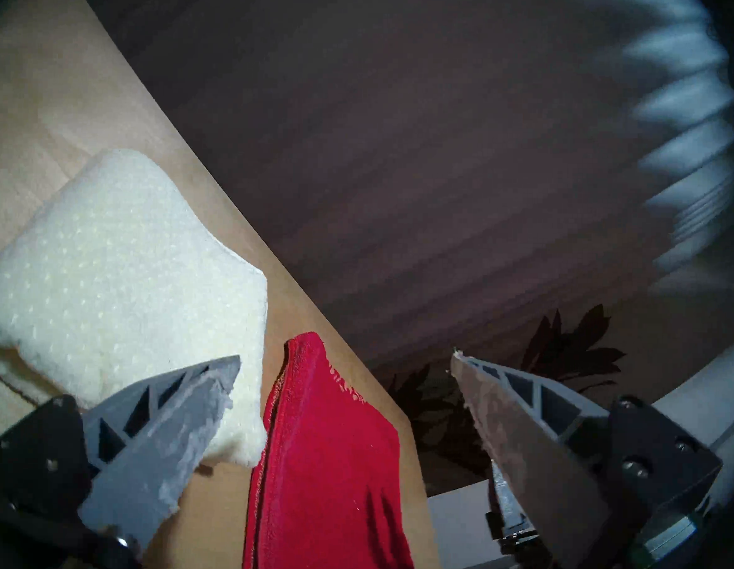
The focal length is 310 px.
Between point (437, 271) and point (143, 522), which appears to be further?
point (437, 271)

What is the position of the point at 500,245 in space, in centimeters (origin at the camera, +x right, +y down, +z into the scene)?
(49.9, -14.5, 111.9)

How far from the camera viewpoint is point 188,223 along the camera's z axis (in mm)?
218

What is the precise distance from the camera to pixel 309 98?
2.534 ft

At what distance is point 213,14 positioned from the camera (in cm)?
60.5

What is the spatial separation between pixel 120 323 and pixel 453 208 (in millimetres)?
1010

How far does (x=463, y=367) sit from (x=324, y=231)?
944mm

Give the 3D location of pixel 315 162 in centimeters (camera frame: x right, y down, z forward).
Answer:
(-15.2, -36.1, 87.7)

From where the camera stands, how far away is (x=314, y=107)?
2.588 feet

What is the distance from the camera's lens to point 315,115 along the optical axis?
800 millimetres

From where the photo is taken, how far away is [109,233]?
14.1 centimetres

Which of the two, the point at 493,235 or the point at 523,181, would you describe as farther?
the point at 493,235

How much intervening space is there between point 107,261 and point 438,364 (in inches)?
58.17

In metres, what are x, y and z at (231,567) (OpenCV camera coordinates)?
(-0.090, 0.192, 0.167)

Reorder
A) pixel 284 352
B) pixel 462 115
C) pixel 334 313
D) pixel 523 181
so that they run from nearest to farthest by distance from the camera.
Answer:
pixel 284 352
pixel 462 115
pixel 523 181
pixel 334 313

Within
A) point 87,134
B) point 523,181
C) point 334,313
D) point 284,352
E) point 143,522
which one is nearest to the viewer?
point 143,522

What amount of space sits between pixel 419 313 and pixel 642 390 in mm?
1067

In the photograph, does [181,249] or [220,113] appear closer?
[181,249]

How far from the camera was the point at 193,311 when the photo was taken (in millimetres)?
188

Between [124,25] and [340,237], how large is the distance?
2.862ft

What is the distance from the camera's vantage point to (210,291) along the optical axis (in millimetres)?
211

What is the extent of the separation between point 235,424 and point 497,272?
46.79 inches

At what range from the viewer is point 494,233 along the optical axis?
1.087 meters
